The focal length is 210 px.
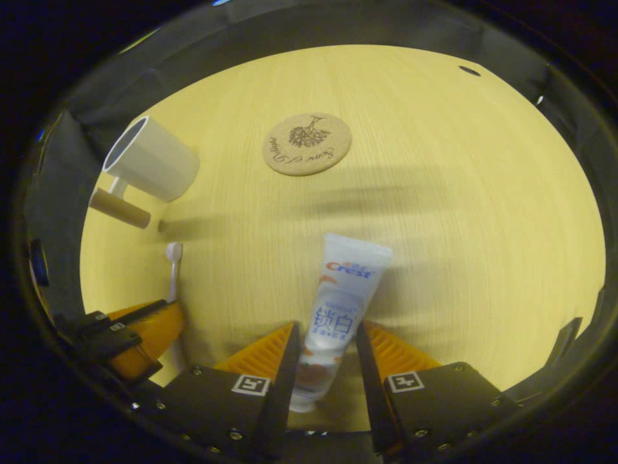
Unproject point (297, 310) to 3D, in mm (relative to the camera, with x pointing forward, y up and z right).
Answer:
(151, -70, -10)

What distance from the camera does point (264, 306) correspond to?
157 mm

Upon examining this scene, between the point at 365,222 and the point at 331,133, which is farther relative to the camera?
the point at 331,133

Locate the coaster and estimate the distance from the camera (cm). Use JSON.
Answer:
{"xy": [306, 144], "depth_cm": 18.9}

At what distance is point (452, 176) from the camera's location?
15.2 centimetres

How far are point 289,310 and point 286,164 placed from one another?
14.8 centimetres

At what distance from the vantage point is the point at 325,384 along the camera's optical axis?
0.115 meters

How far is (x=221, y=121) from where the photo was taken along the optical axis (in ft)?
0.815

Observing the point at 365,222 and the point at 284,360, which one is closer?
the point at 284,360

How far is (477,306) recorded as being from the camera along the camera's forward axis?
117 millimetres

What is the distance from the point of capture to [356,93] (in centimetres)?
21.3

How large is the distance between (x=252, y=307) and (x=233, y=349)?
55mm

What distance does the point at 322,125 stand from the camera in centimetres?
19.3

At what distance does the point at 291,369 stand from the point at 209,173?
0.755 feet

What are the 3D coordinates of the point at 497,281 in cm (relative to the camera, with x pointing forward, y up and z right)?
(11.7, -4.8, 16.1)

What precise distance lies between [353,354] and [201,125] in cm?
39.0

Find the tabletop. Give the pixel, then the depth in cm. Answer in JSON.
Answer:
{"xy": [461, 212], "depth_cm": 14.2}

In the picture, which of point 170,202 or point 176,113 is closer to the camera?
point 170,202

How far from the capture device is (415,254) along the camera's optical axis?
0.469ft

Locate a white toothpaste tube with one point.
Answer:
(342,296)
